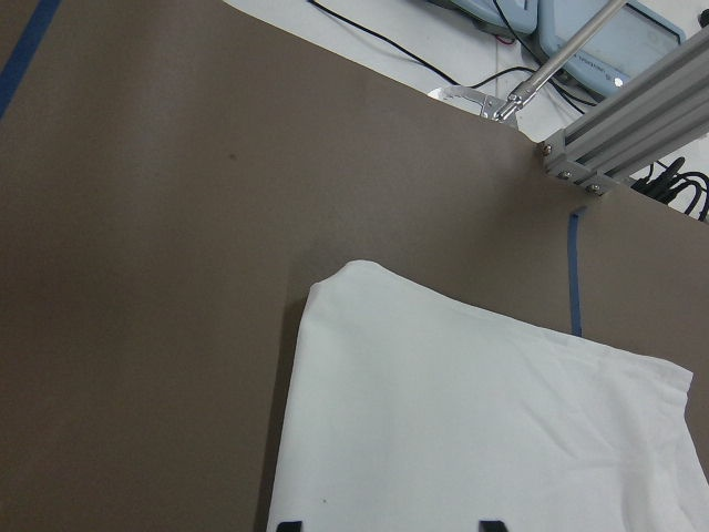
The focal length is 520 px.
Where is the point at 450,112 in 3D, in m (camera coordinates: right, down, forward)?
(0.076, -0.125, 0.411)

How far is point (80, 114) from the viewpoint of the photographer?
0.926ft

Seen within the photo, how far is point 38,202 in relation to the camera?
0.258 m

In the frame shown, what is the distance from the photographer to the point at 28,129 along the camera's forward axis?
26.8 cm

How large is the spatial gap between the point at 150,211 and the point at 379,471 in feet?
0.627

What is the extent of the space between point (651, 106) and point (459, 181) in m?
0.138

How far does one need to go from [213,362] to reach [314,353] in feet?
0.183

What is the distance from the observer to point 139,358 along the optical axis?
0.834ft

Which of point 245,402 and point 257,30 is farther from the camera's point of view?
point 257,30

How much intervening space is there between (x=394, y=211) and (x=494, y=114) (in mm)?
281

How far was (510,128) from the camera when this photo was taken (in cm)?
43.4

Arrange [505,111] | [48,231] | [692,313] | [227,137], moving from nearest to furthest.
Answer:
[48,231] → [227,137] → [692,313] → [505,111]

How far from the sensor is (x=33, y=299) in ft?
0.796

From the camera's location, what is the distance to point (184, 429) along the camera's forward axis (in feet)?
0.827

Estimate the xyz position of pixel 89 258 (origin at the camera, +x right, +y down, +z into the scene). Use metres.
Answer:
(-0.134, -0.005, 0.260)

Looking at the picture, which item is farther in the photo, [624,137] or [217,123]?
[624,137]

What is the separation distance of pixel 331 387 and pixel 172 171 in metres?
0.153

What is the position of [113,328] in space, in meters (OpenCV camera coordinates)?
(-0.119, 0.029, 0.254)

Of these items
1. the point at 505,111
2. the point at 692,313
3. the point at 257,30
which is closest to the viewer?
the point at 257,30

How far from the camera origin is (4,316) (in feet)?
0.773

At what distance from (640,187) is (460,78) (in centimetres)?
24.7

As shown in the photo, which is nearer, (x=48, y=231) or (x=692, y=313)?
(x=48, y=231)

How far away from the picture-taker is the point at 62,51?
0.290 metres
